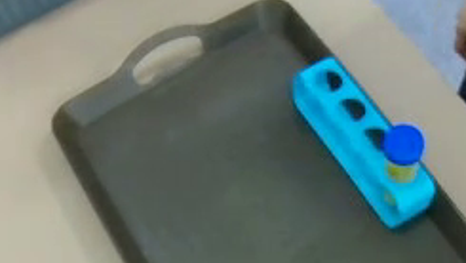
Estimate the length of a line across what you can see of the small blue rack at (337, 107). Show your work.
True size ≈ 6.3 cm
Edge pixels: (336, 161), (388, 122)
Size in pixels = √((388 - 336)² + (161 - 122)²) = 65 px
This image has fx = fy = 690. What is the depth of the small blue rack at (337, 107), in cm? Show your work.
Distance = focal length · true size / size in pixels = 690 · 6.3 / 65 = 66.9 cm
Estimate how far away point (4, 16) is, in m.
0.737
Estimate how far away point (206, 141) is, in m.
0.687
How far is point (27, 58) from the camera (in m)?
0.751
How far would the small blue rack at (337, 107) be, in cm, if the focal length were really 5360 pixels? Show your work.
Distance = focal length · true size / size in pixels = 5360 · 6.3 / 65 = 519.5 cm
